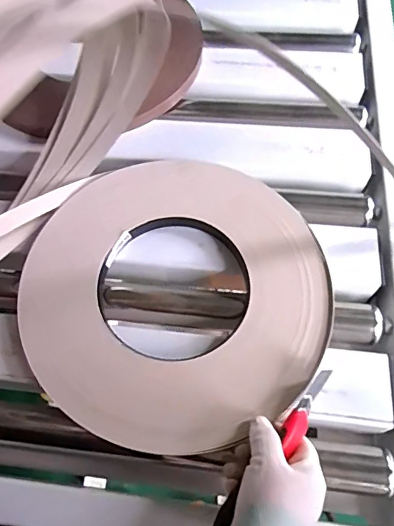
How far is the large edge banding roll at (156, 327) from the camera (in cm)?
54.8
